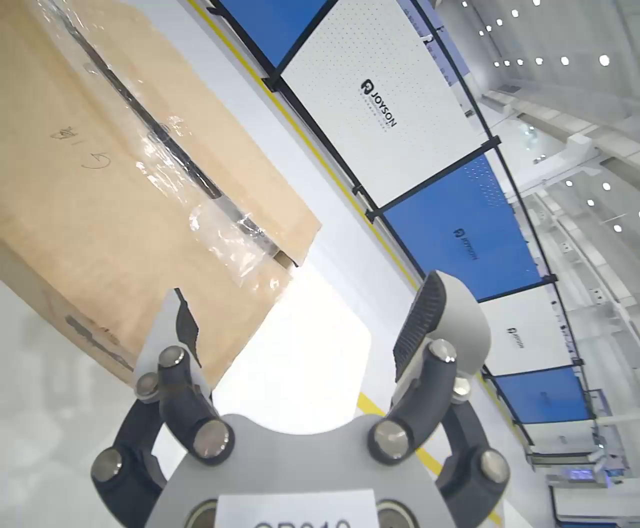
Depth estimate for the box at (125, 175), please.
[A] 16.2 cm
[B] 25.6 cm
[A] 16.2 cm

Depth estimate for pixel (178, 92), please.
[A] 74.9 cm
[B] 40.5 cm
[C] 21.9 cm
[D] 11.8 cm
[C] 21.9 cm

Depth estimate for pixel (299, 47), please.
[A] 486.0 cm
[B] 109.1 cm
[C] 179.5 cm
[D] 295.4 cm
[C] 179.5 cm

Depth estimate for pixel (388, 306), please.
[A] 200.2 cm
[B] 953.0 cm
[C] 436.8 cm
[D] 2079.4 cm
[A] 200.2 cm

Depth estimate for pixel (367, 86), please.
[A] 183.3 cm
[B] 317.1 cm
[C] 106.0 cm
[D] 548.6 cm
[A] 183.3 cm

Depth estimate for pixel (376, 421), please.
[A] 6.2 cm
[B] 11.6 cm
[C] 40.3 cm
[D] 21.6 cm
[A] 6.2 cm

